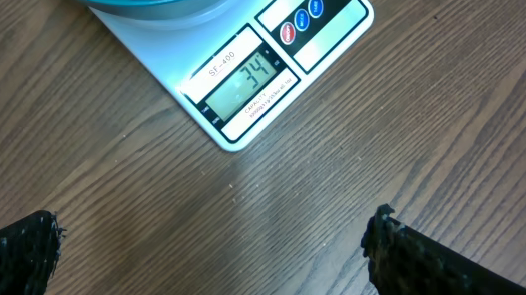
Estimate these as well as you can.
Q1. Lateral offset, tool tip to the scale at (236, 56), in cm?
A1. Right: 1.4 centimetres.

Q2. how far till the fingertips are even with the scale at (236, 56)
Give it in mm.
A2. Approx. 152 millimetres.

